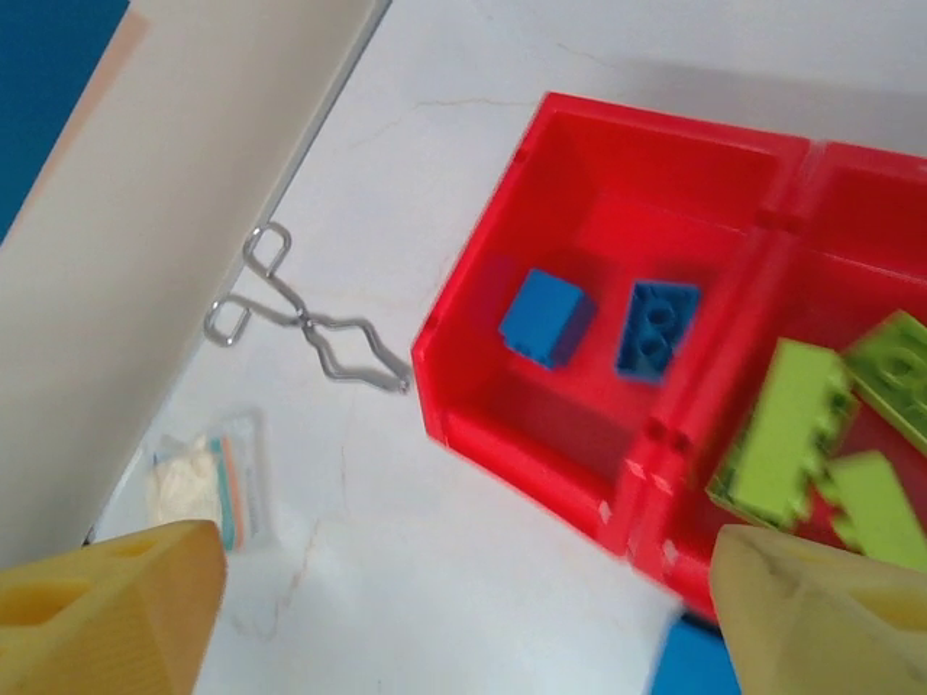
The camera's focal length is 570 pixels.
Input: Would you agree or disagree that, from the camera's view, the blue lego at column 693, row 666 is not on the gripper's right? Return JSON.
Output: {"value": "disagree"}
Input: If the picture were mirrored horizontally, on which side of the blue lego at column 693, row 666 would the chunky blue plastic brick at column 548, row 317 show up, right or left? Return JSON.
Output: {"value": "right"}
